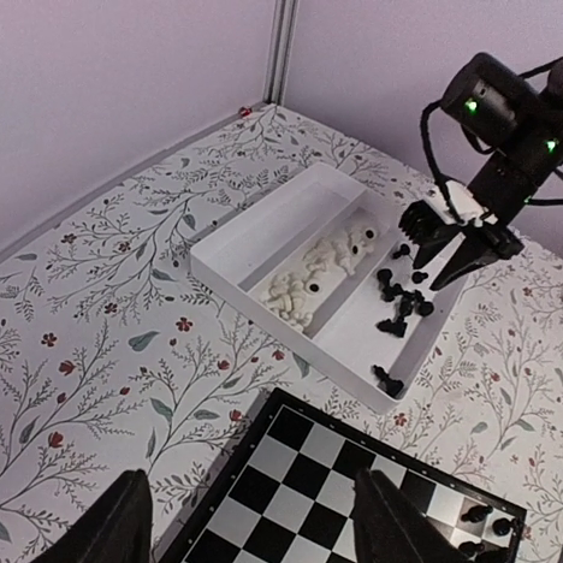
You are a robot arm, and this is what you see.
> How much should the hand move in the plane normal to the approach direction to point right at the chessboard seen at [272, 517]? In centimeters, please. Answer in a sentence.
It's 1.6cm to the right and 20.1cm down in the gripper's frame.
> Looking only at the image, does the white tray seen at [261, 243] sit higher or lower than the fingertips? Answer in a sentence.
In the image, the white tray seen at [261, 243] appears higher than the fingertips.
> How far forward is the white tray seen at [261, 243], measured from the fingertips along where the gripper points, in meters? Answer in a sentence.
In the gripper's forward direction, the gap from the tips to the white tray seen at [261, 243] measures 0.405m.
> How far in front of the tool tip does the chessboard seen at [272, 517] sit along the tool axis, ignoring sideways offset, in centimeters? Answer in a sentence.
For the fingertips to be even with the chessboard seen at [272, 517], the arm must advance 11.6cm.
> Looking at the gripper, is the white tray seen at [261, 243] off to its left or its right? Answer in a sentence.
Relative to the gripper, the white tray seen at [261, 243] is on the right.
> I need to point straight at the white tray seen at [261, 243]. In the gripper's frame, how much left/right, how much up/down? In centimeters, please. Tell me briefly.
Shift 1.0cm to the right and 8.3cm down.
